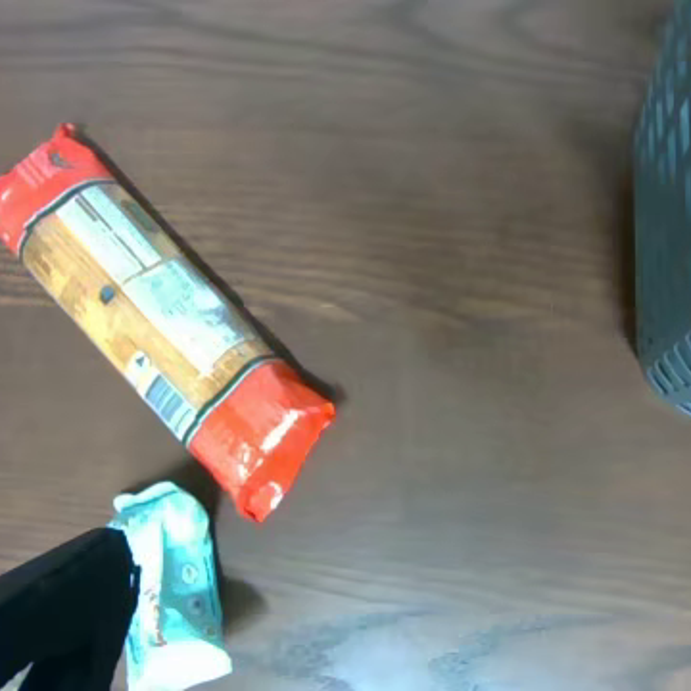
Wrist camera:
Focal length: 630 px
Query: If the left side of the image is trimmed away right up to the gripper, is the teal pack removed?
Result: yes
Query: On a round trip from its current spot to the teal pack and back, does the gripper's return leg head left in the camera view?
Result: no
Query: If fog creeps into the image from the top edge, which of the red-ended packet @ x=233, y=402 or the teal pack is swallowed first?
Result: the red-ended packet
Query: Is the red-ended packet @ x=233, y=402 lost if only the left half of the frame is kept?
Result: no
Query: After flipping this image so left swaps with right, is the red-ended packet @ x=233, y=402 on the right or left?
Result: right
